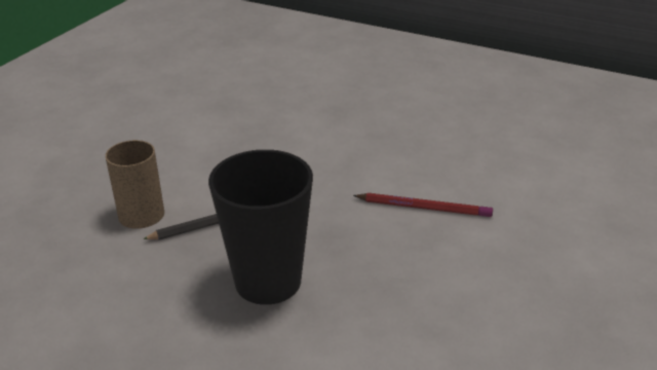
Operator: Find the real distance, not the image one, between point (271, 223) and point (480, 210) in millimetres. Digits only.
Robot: 213
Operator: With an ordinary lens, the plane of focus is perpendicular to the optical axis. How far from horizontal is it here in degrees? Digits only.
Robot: 55
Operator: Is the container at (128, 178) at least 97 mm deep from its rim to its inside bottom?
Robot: Nope
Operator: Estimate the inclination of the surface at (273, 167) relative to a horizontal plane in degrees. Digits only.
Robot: 83
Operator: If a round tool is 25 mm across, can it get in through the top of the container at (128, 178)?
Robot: Yep
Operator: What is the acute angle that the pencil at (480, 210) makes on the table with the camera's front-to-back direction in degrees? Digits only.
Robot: 78
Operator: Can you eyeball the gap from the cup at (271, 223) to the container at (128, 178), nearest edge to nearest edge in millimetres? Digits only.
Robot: 89
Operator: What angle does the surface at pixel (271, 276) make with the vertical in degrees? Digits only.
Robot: 6
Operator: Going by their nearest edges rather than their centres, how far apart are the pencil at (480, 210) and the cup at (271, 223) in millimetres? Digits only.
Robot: 98
